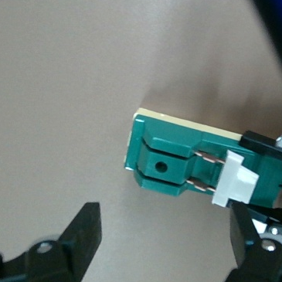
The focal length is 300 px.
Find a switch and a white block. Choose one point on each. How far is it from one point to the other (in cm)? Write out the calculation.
Switch: pixel (163, 154), depth: about 20.0 cm
White block: pixel (238, 181), depth: about 20.4 cm
Difference in the image plane: about 5.5 cm
Depth difference = 20.4 - 20.0 = 0.4 cm
Distance = sqrt(difference in the image plane^2 + depth difference^2) = sqrt(5.5^2 + 0.4^2) = 5.5 cm
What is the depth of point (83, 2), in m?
0.221
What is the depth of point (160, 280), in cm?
29.0
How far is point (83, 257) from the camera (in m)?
0.130
